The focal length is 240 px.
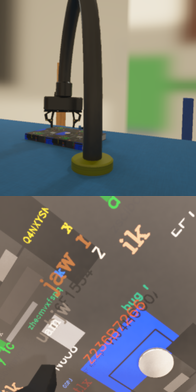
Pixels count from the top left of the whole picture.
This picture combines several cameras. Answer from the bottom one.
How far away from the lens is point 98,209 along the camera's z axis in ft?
0.34

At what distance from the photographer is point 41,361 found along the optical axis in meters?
0.13

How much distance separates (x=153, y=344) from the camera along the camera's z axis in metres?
0.12

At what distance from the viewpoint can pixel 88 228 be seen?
0.11m

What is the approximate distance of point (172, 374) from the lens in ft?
0.43

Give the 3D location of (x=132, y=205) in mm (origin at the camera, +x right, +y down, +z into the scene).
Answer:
(14, -36, 102)

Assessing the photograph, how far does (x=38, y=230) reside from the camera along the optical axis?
0.353 feet

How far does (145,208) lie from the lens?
0.334 feet

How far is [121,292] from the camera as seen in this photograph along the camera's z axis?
11.6cm
